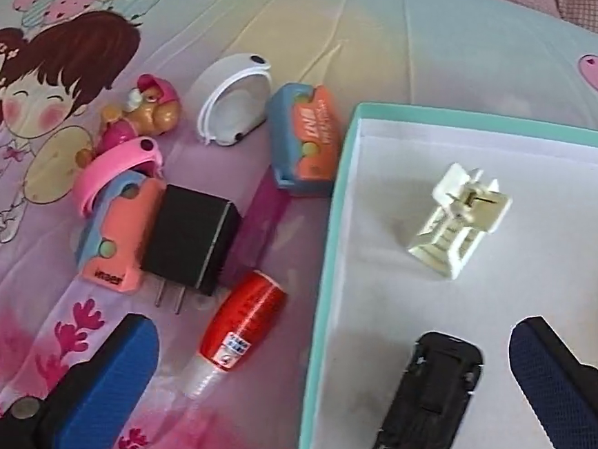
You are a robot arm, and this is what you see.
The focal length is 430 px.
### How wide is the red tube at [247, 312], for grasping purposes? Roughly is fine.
1 in.

